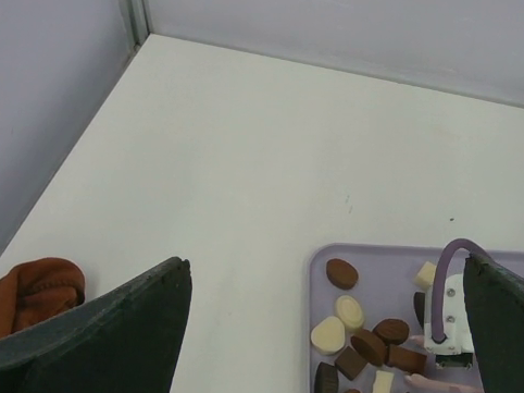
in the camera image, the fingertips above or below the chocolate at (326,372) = above
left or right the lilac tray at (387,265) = right
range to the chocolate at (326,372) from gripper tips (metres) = 0.290
